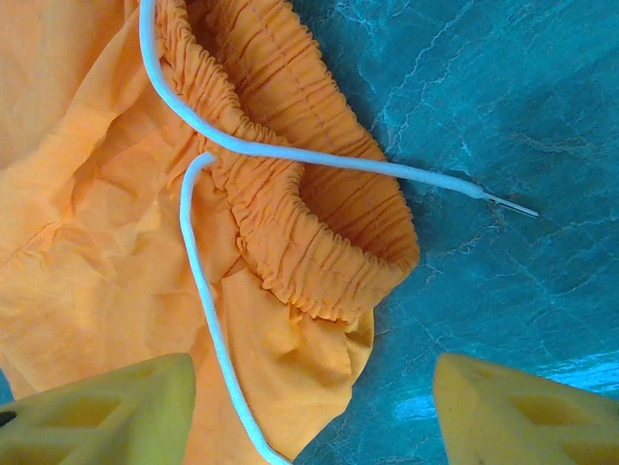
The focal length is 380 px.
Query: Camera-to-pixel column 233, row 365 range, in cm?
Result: approximately 15.5 cm
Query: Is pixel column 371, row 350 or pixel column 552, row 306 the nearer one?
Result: pixel column 552, row 306
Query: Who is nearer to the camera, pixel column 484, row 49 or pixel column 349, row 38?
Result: pixel column 484, row 49
